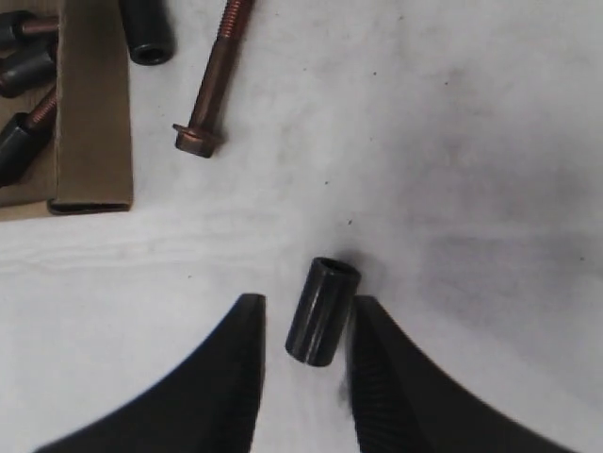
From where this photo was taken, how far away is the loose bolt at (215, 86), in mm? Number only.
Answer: 179
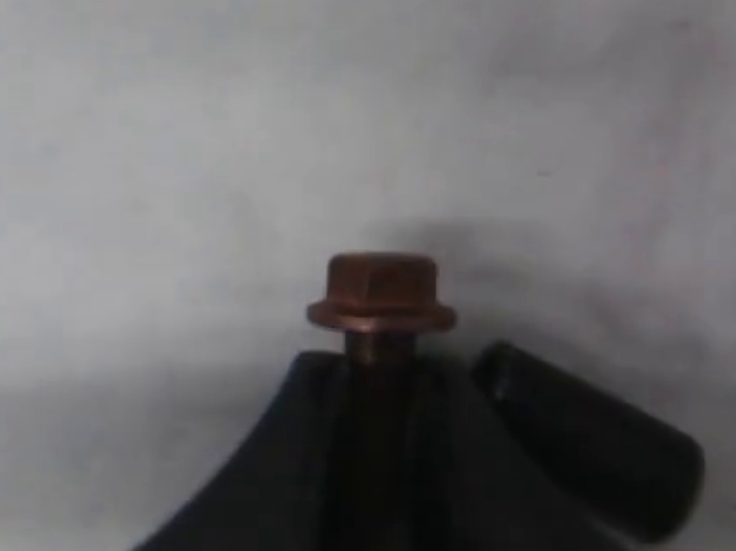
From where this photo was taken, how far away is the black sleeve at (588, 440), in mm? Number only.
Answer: 120
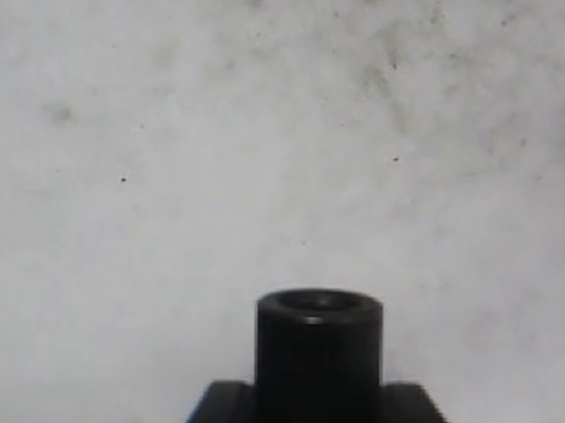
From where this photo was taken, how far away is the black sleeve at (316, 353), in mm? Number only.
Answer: 106
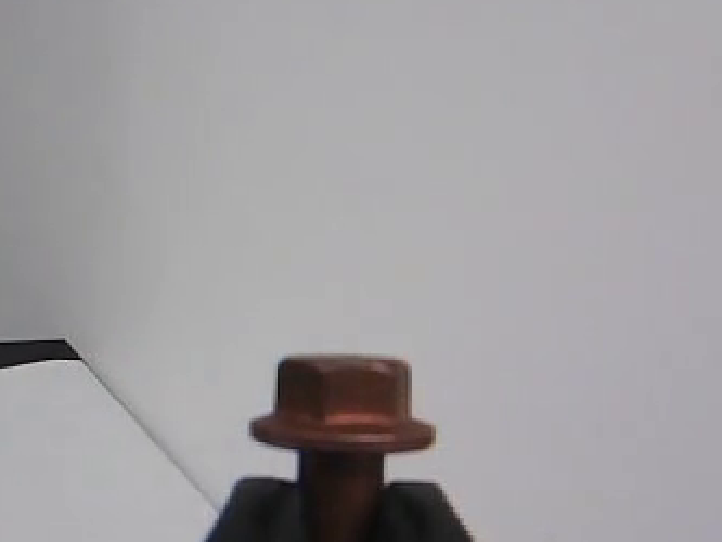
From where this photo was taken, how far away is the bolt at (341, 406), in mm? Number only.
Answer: 116
